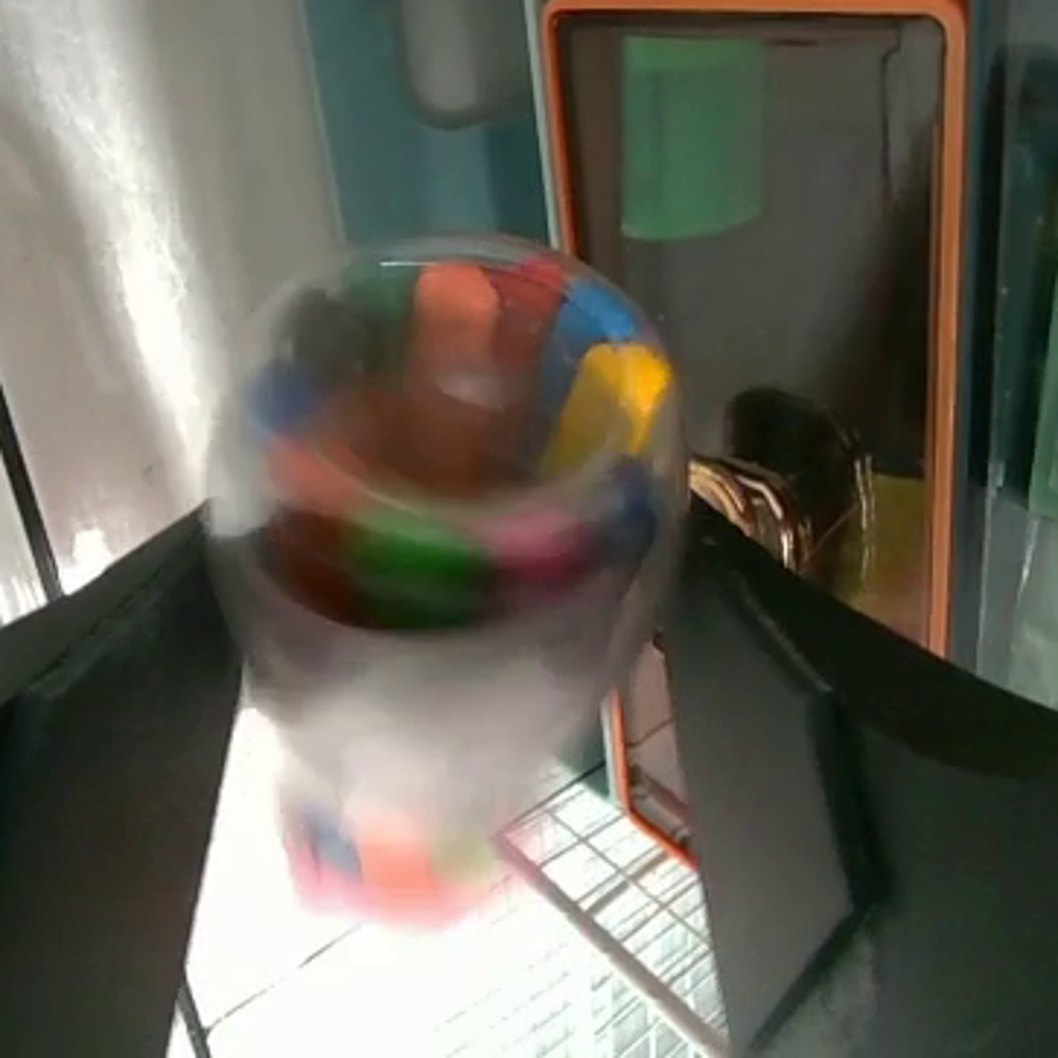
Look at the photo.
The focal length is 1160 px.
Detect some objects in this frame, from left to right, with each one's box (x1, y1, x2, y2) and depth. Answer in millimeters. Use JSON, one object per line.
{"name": "brown marker", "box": [393, 262, 507, 498], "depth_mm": 130}
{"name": "brown marker", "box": [490, 256, 568, 478], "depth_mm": 137}
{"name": "green cup", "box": [621, 35, 767, 242], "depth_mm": 158}

